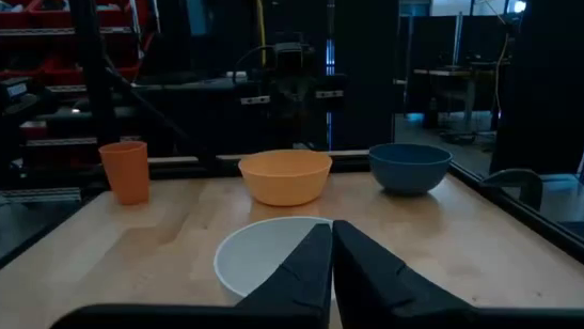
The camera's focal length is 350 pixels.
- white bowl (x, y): (262, 253)
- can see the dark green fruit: nope
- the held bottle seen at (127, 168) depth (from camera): not in frame
